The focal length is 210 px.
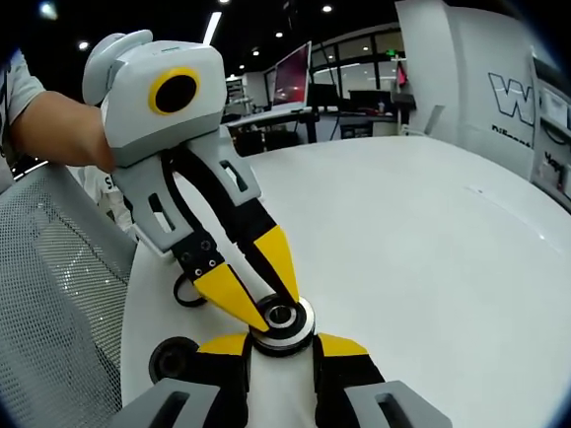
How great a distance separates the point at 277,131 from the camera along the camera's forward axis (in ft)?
8.342

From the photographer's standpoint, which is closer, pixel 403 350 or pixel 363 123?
pixel 403 350

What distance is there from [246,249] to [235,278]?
23mm

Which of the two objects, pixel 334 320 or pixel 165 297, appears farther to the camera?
pixel 165 297

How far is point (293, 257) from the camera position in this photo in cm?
19.3

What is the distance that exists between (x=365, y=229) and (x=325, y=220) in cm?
4.8

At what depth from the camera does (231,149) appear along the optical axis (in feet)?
0.424

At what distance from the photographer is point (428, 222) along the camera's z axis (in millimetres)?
219

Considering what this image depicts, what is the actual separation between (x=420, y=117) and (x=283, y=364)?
2457mm

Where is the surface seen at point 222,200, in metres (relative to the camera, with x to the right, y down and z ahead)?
(-0.040, -0.009, 0.129)

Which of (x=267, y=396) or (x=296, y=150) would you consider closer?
(x=267, y=396)

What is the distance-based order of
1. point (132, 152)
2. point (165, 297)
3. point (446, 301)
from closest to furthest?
point (132, 152) → point (446, 301) → point (165, 297)

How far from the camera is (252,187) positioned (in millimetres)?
131

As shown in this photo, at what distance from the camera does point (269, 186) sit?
349 millimetres

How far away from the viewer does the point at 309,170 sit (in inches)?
16.14

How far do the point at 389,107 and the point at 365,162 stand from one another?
2242 mm

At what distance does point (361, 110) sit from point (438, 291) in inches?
94.16

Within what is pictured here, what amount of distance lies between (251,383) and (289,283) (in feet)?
0.228

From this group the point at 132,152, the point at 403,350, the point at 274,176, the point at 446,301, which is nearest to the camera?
the point at 132,152

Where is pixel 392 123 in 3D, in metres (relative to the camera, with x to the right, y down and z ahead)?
(1.203, -1.039, 1.966)

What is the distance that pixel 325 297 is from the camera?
149 millimetres

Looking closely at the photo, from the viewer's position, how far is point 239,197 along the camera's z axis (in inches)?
4.93

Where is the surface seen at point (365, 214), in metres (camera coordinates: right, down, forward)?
(0.100, 0.000, 0.247)
